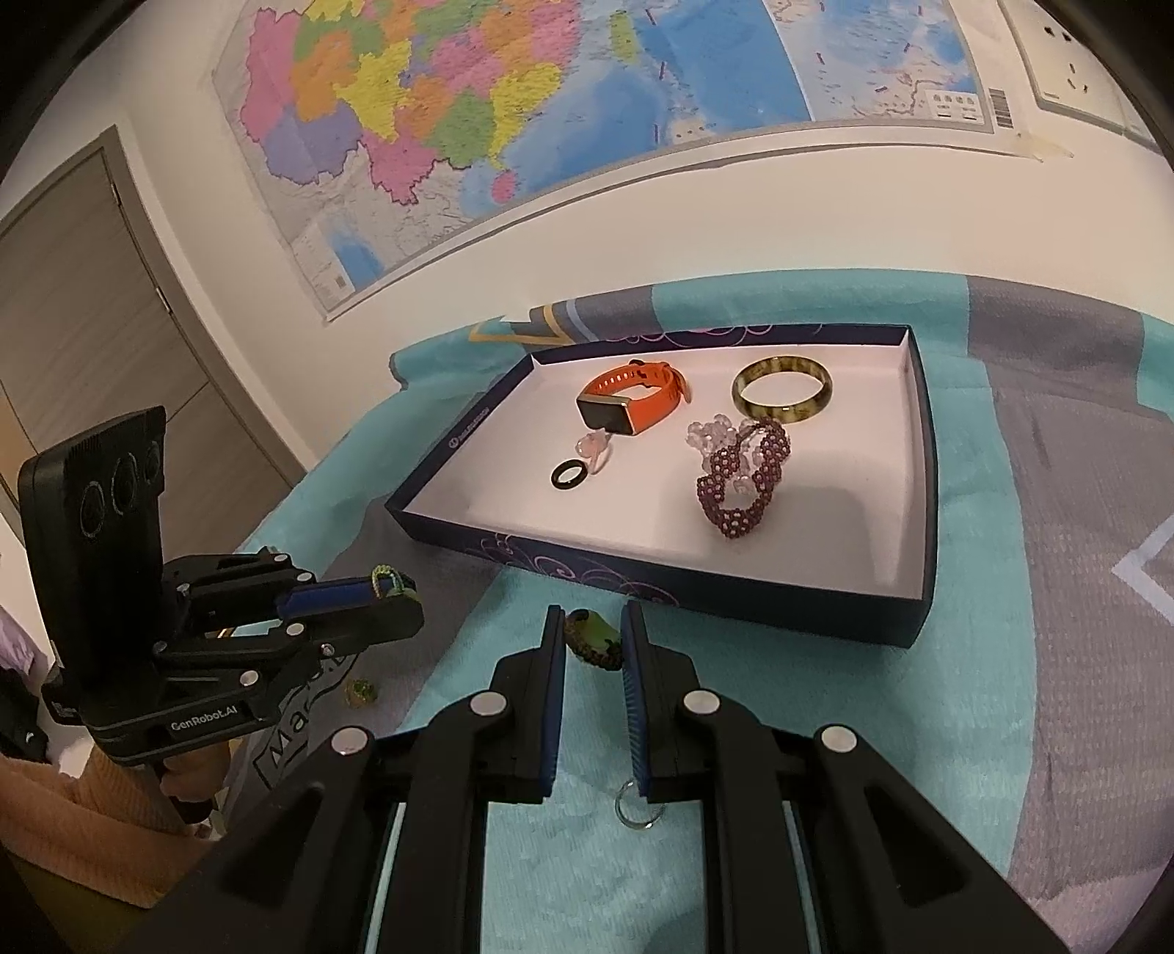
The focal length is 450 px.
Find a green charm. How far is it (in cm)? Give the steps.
Position in the image: (593, 641)
Edges: (579, 657), (609, 625)
Size in the image = √((609 − 579)² + (657 − 625)²) = 44 px
Physical size ≈ 1.2 cm
Depth = focal length × physical size / size in the image = 450 × 1.2 / 44 = 12.3 cm
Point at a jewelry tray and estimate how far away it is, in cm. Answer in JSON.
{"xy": [841, 555], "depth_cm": 16.3}
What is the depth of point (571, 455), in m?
0.285
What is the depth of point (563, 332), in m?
0.419
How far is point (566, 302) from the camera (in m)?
0.402
